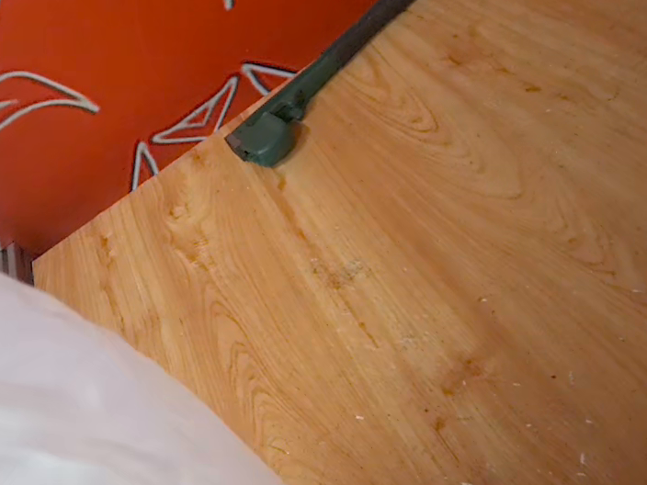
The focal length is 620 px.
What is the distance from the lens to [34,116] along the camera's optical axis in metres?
0.57

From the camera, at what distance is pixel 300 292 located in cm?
46.9

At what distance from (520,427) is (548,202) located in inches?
5.54

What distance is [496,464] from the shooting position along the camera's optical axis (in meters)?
0.37

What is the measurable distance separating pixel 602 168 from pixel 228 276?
0.849 feet

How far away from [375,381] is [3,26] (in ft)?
1.41

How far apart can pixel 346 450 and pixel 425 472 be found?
45mm

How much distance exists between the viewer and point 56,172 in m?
0.61

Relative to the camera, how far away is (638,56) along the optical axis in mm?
489

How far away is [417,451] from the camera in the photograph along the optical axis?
0.38 meters

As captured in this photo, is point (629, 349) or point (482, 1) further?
point (482, 1)

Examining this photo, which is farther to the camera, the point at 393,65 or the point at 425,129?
the point at 393,65

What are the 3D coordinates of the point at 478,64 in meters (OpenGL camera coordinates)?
(0.114, 0.133, -0.538)

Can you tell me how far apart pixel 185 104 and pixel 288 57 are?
120 mm

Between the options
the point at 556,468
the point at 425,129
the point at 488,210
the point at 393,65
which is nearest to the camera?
the point at 556,468

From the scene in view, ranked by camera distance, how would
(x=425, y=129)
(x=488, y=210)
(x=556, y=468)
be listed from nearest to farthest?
(x=556, y=468) < (x=488, y=210) < (x=425, y=129)

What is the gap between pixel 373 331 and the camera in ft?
1.42

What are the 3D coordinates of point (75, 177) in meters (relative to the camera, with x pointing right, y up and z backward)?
(-0.268, 0.066, -0.628)

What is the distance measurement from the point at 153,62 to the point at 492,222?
0.35m

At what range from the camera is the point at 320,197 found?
517mm

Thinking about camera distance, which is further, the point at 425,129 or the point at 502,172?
the point at 425,129

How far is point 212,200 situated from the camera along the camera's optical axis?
0.56 m

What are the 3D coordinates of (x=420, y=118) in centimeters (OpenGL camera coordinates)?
(6.9, 9.3, -52.7)
